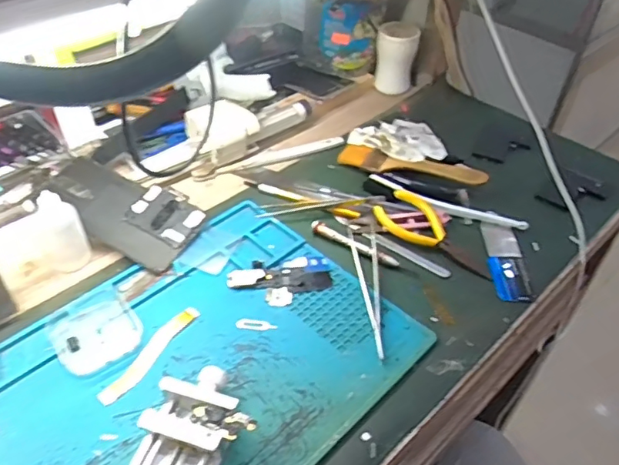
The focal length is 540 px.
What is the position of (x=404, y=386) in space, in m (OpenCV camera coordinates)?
(0.075, 0.121, 0.419)

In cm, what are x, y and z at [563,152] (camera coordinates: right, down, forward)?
(29.4, -9.3, 62.1)

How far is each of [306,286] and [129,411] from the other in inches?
7.13

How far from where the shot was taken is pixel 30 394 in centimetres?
40.8

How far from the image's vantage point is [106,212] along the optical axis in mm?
524

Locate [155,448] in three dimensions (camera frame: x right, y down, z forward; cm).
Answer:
(-10.8, 15.2, 37.6)

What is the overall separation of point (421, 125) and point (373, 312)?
320 mm

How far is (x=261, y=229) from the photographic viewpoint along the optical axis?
542 millimetres

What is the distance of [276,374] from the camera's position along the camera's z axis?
426mm

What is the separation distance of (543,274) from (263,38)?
0.496m

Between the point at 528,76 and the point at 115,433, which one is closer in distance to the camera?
the point at 115,433

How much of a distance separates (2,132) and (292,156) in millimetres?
358

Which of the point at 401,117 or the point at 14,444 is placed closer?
the point at 14,444

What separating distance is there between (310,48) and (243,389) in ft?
1.648

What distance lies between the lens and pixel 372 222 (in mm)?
545

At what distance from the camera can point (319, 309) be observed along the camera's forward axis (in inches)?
18.65

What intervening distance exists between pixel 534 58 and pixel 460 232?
1.001m

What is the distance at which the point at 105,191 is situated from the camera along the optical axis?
0.539 m

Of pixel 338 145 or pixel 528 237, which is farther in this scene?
pixel 338 145

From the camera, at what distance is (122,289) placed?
48.3 centimetres

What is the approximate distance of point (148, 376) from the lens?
0.421m

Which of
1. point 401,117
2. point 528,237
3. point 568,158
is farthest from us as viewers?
point 401,117

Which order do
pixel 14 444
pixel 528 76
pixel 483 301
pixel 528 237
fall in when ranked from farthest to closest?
pixel 528 76
pixel 528 237
pixel 483 301
pixel 14 444
